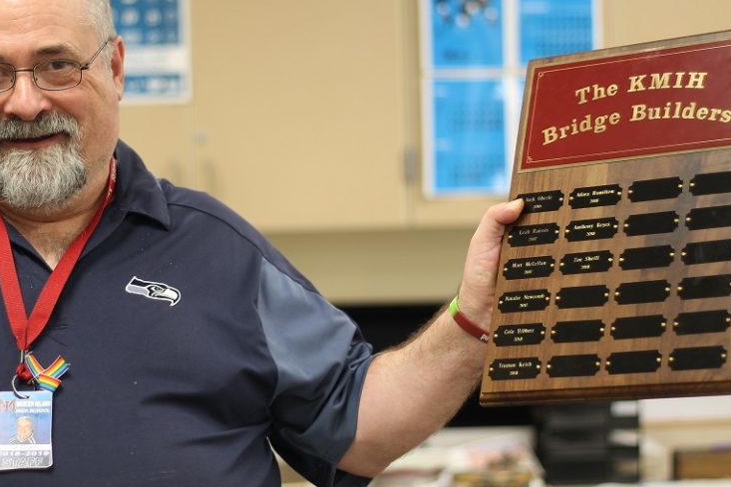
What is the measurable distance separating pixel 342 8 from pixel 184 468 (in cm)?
218

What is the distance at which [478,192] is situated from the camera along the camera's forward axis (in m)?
3.58

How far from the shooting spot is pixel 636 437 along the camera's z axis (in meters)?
3.56

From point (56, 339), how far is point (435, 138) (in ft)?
7.02

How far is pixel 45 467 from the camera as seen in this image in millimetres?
1502

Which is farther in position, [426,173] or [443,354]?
[426,173]

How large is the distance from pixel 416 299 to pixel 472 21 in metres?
0.89

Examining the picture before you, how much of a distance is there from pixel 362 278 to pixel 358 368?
2.19m

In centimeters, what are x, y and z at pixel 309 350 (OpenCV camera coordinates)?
(-8, 15, 168)

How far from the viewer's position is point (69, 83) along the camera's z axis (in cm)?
160

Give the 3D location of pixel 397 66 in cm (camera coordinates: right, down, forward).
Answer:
(9, -51, 352)

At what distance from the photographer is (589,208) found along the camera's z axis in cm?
145

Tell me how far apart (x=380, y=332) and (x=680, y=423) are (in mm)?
995

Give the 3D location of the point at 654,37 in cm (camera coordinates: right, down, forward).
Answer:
(84, -60, 360)

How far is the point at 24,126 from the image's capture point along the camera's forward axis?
1.57 m

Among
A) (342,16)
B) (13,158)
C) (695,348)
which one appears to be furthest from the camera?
(342,16)

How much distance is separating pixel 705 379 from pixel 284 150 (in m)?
2.31

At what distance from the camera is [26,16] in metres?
1.57

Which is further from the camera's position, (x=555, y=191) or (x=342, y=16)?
(x=342, y=16)

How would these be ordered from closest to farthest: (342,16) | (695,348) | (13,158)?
(695,348) → (13,158) → (342,16)

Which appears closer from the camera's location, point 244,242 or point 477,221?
point 244,242

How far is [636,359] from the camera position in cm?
136

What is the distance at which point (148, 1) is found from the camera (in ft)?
11.3
